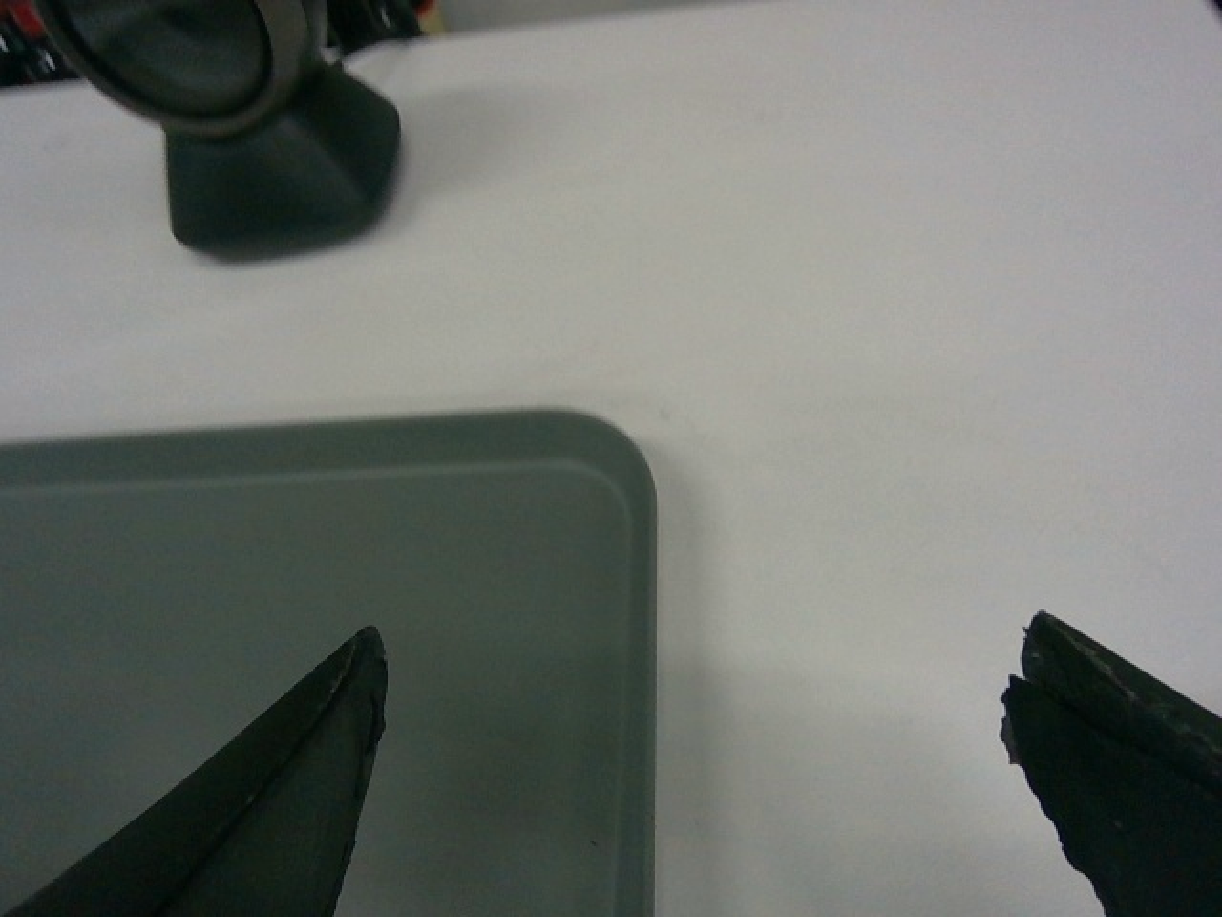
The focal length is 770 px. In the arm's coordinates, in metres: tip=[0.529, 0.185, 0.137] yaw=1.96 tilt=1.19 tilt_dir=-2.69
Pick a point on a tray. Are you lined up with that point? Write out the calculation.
Tray: at (524, 663)
Going straight down, the gripper lands at: (730, 815)
Gap right in the image ≈ -0.050 m
Gap up in the image ≈ 0.037 m
Image right, in the arm's axes = (cos(yaw), sin(yaw)) = (cos(1.96), sin(1.96)) = (-0.379, 0.925)
Image up, in the arm's axes = (-sin(yaw), cos(yaw)) = (-0.925, -0.379)
Move = gap right * image right + gap up * image up = -0.050 * (-0.379, 0.925) + 0.037 * (-0.925, -0.379) = (-0.015, -0.060) m
Goal = tip + move = (0.529, 0.185) + (-0.015, -0.060) = (0.514, 0.125) m
Distance to move = sqrt((-0.015)^2 + (-0.060)^2) = 0.062 m
Lined up (within 0.02 m)? 0.062 >= 0.02, so no
